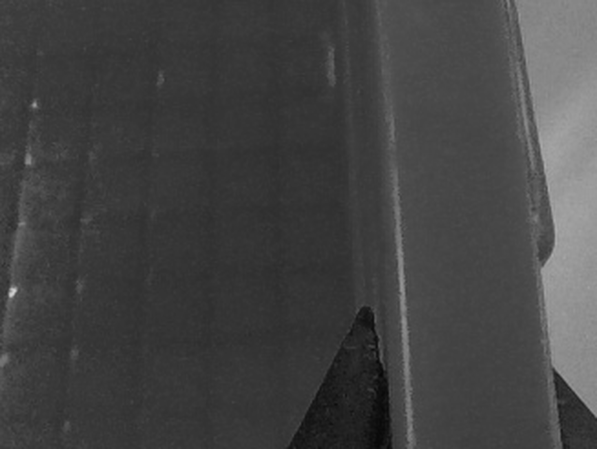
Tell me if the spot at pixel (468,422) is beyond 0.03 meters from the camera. Yes.
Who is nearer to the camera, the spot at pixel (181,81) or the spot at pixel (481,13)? The spot at pixel (481,13).
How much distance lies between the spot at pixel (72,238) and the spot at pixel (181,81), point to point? 0.064 meters.
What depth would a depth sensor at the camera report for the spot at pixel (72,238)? 0.246 meters.
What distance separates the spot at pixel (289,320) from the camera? 0.229 meters.
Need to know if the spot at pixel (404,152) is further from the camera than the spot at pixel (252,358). No.
